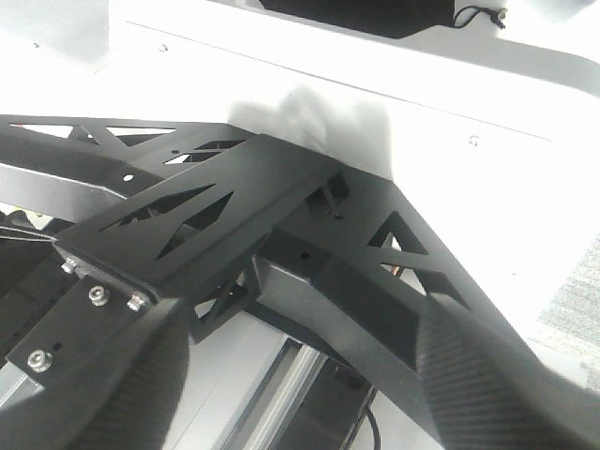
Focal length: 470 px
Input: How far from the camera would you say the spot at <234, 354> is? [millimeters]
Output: Approximately 383 millimeters.
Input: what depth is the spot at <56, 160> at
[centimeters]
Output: Approximately 32.5 centimeters.
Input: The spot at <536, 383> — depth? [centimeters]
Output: Approximately 7.8 centimeters.
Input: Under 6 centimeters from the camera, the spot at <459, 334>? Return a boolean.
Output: False
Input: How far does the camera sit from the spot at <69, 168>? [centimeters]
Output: Approximately 32.1 centimeters.
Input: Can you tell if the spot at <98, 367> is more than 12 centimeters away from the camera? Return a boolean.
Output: False
